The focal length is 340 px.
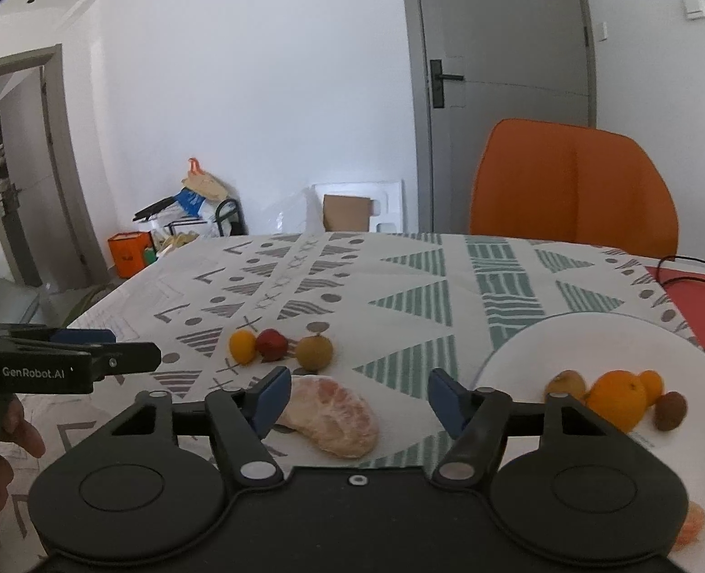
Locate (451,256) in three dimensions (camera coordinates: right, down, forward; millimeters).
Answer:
(110, -34, 368)

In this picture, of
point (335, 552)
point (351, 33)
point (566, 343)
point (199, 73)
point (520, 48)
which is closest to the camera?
point (335, 552)

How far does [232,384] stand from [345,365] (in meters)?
0.086

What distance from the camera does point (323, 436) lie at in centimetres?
17.6

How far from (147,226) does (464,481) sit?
237.8 centimetres

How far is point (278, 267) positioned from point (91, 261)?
2.740 metres

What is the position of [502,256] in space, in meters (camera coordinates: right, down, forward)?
(0.172, -0.035, 0.361)

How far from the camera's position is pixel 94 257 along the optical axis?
216.7 centimetres

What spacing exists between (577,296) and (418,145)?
134.9 cm

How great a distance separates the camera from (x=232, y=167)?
5.700 ft

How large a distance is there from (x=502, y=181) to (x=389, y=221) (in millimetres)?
1103

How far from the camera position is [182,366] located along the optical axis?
25.0 centimetres

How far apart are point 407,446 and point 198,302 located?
0.871 feet

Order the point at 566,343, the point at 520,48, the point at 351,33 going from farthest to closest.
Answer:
the point at 351,33
the point at 520,48
the point at 566,343

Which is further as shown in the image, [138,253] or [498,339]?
[138,253]

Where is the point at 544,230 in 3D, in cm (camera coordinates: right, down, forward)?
(36.7, -10.9, 57.0)

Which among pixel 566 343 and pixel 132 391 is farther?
pixel 132 391

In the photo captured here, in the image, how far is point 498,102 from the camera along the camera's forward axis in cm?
125.0

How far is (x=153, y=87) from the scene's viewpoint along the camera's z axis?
157.4 cm

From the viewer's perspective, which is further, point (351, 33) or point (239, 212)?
point (239, 212)

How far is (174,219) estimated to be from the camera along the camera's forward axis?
180.6cm

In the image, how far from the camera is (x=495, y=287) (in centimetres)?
30.1

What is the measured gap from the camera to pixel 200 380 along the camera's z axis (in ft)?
0.778
